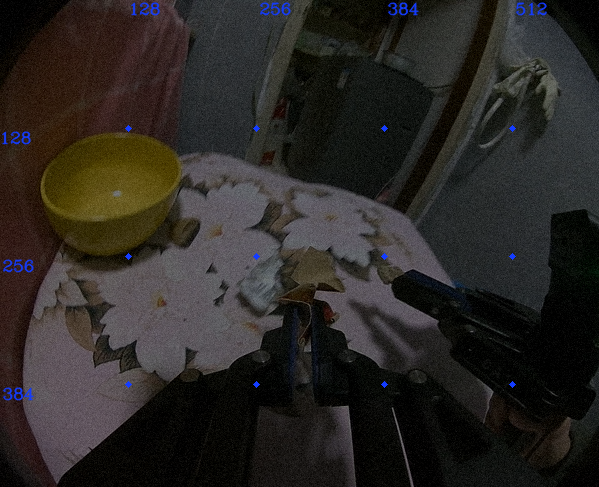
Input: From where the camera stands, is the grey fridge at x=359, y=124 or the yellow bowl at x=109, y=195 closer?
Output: the yellow bowl
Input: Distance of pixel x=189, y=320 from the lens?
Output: 14.3 cm
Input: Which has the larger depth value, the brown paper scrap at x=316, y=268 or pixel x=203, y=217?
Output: pixel x=203, y=217
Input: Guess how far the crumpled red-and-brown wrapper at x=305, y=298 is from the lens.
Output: 12.4 cm
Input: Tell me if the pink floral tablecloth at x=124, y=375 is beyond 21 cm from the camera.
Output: no
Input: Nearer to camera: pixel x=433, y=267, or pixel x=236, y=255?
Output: pixel x=236, y=255
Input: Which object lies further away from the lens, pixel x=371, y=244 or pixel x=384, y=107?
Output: pixel x=384, y=107
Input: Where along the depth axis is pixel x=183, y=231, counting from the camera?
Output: 19.0 cm
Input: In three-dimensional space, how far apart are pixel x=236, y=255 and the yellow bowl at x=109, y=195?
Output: 16.5 cm
